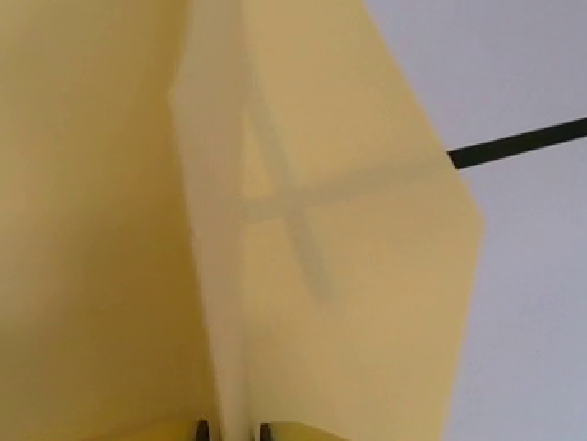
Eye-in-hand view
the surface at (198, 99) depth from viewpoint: 112 mm
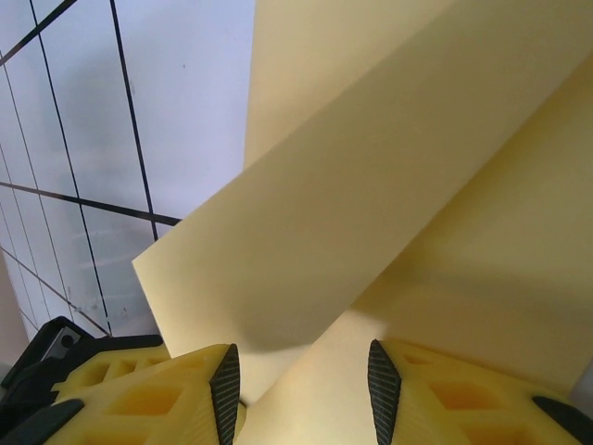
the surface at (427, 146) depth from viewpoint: 71 mm
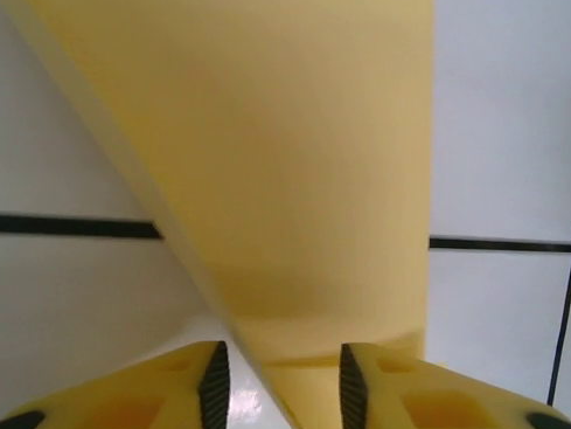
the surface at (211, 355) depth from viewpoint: 83 mm
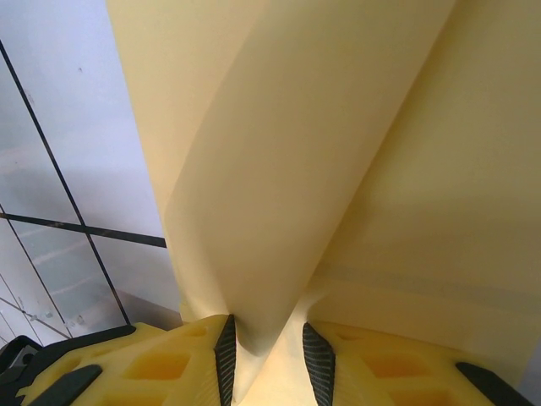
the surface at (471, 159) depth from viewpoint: 51 mm
